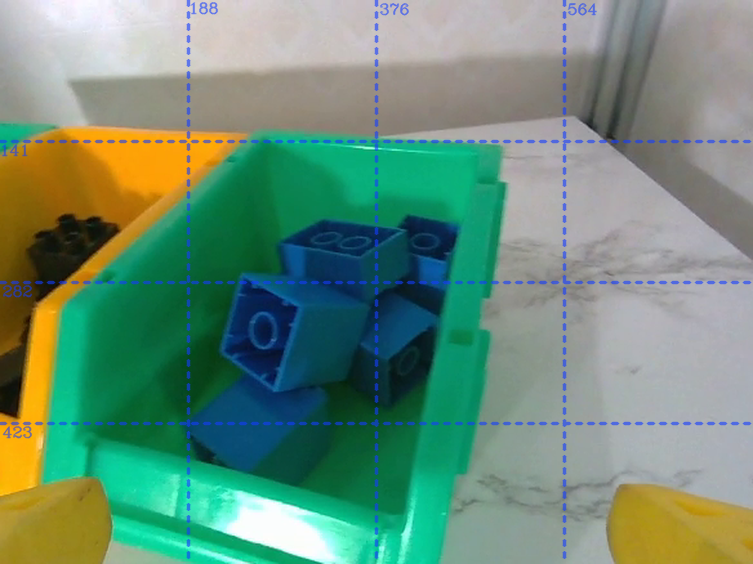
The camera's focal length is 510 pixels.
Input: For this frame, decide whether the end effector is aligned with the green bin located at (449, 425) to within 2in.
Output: yes
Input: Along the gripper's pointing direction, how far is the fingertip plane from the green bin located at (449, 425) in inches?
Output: approximately 1.3in
